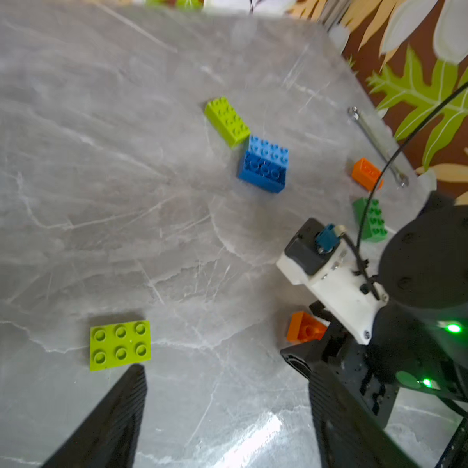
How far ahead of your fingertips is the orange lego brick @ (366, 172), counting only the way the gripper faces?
0.370 meters
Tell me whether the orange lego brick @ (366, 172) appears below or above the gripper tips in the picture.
above
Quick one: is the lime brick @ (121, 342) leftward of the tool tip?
yes
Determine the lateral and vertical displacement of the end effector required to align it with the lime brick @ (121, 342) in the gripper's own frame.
left 0.090 meters and down 0.092 meters
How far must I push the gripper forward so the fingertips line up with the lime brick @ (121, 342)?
0.097 meters
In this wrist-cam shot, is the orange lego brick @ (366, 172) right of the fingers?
yes
